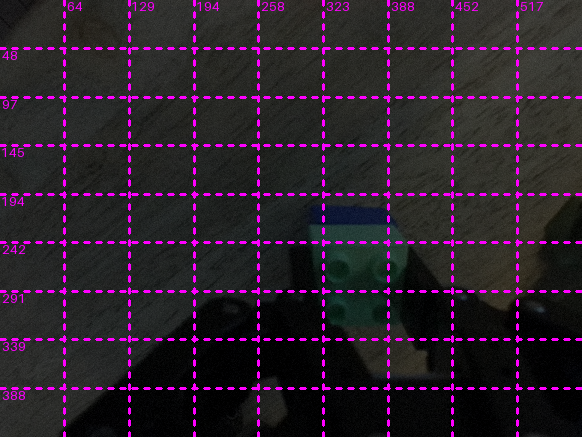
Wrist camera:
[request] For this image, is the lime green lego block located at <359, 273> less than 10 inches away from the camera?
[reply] yes
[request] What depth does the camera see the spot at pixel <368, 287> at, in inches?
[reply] 6.0 inches
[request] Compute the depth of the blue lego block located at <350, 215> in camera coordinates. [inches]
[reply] 6.8 inches
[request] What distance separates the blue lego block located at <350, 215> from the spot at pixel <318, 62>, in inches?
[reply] 2.3 inches
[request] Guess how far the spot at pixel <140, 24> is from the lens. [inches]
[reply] 6.0 inches
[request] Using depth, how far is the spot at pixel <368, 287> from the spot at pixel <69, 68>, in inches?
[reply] 5.1 inches
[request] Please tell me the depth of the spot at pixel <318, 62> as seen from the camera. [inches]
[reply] 6.3 inches
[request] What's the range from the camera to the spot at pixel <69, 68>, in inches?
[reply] 6.1 inches
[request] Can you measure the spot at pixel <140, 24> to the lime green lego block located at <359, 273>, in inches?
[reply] 4.5 inches
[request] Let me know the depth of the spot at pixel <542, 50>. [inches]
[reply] 6.5 inches
